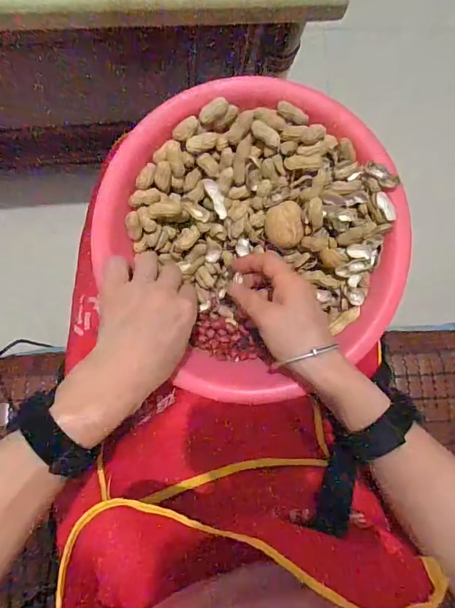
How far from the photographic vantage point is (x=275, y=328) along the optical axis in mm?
321

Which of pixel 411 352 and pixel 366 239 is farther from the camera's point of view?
pixel 411 352

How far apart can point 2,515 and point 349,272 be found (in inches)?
12.40

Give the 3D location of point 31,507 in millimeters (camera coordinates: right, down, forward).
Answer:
(-125, 129, 252)

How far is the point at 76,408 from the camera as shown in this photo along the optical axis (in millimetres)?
262

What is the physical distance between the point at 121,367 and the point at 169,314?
0.168 feet

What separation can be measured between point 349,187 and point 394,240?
0.200ft

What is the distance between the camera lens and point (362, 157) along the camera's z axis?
34.2 centimetres

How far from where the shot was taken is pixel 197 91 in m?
0.328

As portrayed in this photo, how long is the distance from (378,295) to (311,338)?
0.091 metres

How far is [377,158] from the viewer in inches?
13.32

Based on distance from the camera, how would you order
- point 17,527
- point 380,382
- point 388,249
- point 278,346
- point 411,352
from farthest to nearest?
point 411,352, point 380,382, point 388,249, point 278,346, point 17,527

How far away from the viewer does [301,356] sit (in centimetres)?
30.9

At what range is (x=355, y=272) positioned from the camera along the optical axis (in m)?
0.355

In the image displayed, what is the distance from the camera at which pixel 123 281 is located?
313 mm

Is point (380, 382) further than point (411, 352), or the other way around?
point (411, 352)

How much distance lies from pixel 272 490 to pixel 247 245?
8.40 inches

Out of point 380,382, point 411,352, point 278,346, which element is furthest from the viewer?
point 411,352

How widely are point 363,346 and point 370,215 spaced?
11.5 cm

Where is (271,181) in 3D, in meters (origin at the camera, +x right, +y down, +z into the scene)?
(0.038, -0.108, 0.348)

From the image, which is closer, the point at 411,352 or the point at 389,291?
the point at 389,291

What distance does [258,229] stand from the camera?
36.4 centimetres

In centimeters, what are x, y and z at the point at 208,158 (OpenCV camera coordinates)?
(-1.6, -12.8, 34.9)
